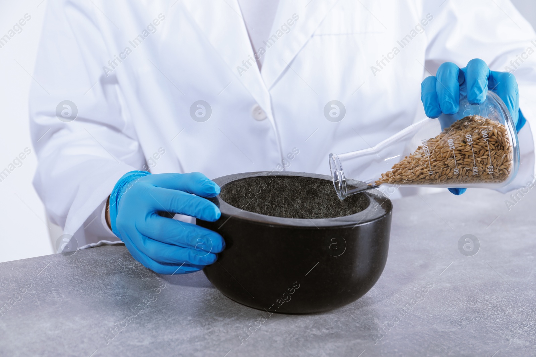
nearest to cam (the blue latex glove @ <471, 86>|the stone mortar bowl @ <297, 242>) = The stone mortar bowl.
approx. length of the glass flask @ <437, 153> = 5.8 inches.
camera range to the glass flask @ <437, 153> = 16.5 inches.
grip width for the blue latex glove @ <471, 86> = 3.5 inches.
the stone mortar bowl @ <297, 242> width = 5.3 inches.
